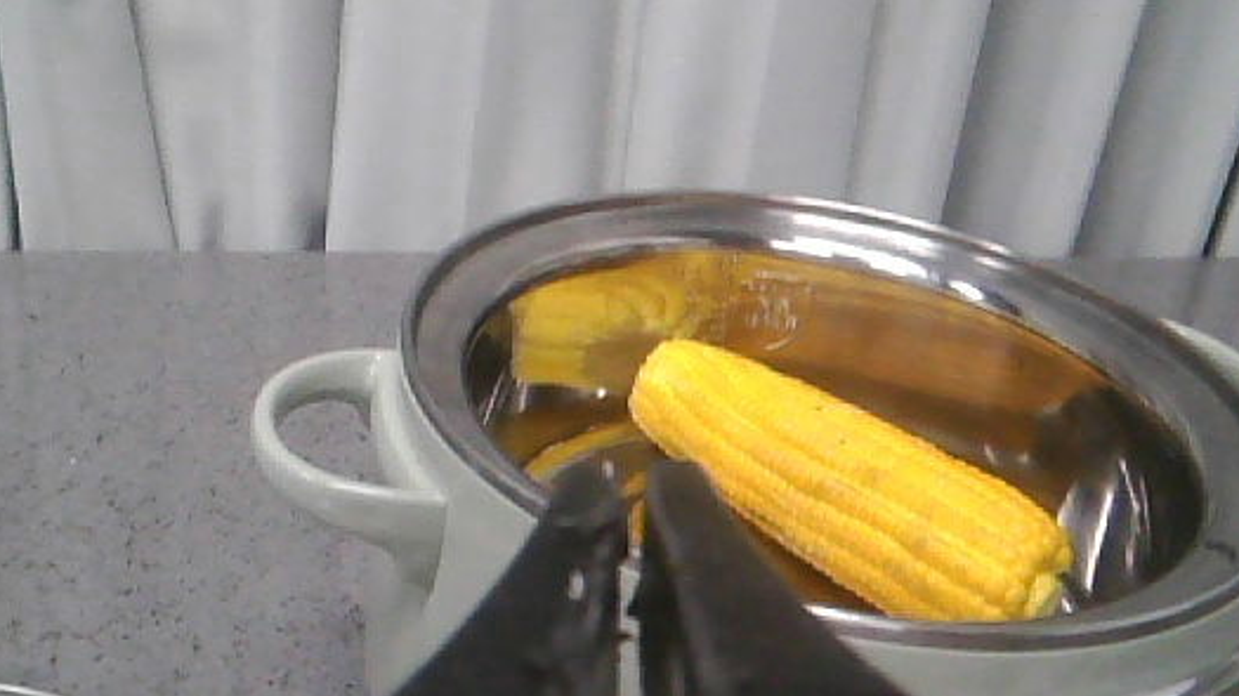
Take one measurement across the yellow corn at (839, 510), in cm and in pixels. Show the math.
True size ≈ 5.3 cm
Edge pixels: (812, 566), (884, 421)
Size in pixels = √((884 - 812)² + (566 - 421)²) = 162 px
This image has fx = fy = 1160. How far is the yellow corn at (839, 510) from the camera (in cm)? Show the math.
Distance = focal length · true size / size in pixels = 1160 · 5.3 / 162 = 38.0 cm
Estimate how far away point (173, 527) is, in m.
0.449
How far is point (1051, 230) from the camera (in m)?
0.814
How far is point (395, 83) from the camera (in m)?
0.653
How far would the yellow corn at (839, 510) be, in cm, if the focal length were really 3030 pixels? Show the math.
Distance = focal length · true size / size in pixels = 3030 · 5.3 / 162 = 99.1 cm
